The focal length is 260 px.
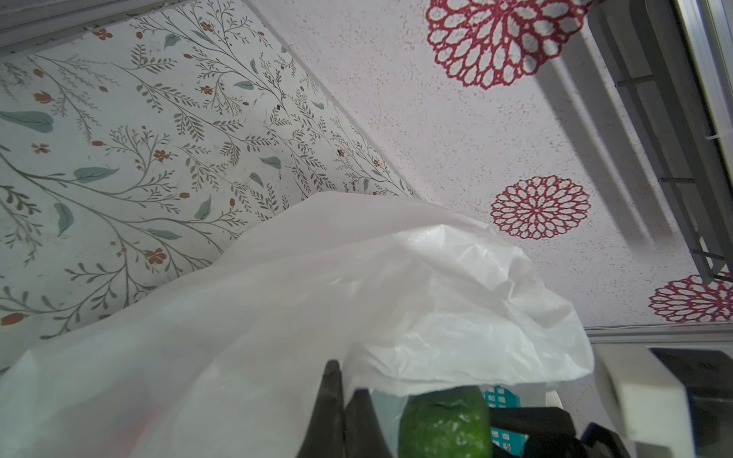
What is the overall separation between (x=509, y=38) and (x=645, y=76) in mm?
172

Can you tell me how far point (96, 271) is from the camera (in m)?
0.220

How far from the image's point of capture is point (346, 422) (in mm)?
68

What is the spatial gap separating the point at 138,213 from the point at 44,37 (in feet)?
0.615

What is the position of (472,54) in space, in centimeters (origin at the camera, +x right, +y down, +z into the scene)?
(20.2, -25.8, 40.6)

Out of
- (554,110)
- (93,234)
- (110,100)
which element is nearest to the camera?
(93,234)

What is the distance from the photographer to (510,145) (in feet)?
1.575

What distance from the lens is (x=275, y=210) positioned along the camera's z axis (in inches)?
13.61

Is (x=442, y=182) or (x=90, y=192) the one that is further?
(x=442, y=182)

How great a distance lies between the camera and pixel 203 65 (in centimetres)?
34.6

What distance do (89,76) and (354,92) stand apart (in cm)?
38.9

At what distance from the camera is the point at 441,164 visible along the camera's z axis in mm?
552

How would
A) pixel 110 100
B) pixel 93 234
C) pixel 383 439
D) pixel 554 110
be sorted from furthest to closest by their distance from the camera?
pixel 554 110 > pixel 110 100 > pixel 93 234 > pixel 383 439

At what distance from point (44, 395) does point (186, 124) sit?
261 mm

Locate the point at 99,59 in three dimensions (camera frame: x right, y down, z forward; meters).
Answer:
(-0.261, -0.167, 0.270)

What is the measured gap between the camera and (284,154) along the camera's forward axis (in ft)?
1.260

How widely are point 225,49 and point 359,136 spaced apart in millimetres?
256

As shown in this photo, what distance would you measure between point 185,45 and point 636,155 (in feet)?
2.297

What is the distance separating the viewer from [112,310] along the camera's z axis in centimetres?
21.9

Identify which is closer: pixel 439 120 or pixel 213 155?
pixel 213 155

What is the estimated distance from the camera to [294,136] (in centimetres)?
40.6

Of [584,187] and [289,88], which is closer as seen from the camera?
[289,88]

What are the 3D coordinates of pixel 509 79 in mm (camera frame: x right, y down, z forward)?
(266, -224, 412)
